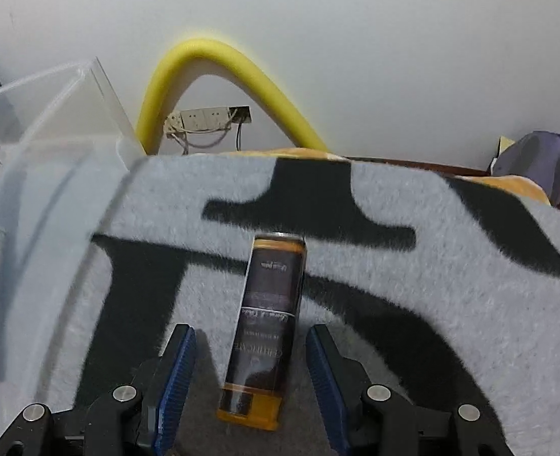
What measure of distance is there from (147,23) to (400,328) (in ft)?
3.333

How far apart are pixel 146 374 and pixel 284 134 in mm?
1068

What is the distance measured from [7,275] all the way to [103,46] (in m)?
0.987

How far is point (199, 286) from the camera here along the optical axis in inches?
5.35

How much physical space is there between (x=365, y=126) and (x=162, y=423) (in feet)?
3.530

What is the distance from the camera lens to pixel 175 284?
13.7 centimetres

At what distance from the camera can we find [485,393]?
0.102m

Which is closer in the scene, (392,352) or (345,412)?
(345,412)

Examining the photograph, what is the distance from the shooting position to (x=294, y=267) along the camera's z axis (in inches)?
5.05

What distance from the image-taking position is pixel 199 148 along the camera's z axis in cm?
113.6

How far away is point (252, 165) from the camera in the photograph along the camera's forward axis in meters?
0.172

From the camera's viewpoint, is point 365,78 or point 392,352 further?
point 365,78

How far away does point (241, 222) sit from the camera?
15.2 cm

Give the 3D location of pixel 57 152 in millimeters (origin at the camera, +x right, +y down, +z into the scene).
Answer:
(-161, -60, 183)

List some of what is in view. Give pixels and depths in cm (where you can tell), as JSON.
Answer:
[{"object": "amber band", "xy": [261, 331]}, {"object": "grey-and-black blanket", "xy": [482, 286], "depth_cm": 12.6}, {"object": "clear plastic bin", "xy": [16, 245]}]

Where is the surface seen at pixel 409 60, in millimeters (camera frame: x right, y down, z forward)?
(398, -507, 790)

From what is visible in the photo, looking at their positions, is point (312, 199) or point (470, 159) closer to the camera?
point (312, 199)

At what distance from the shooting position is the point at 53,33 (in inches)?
27.86
